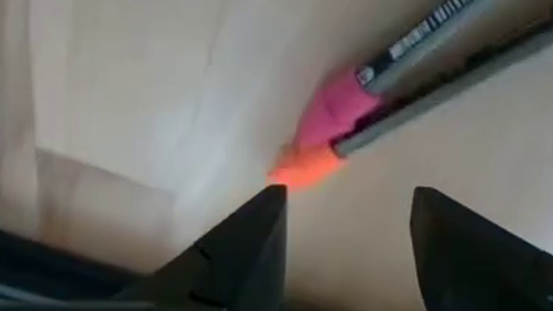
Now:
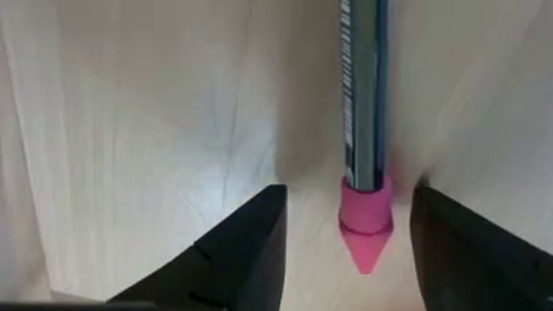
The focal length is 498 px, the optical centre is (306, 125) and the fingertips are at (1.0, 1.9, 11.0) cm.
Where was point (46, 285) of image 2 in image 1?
[32, 142]
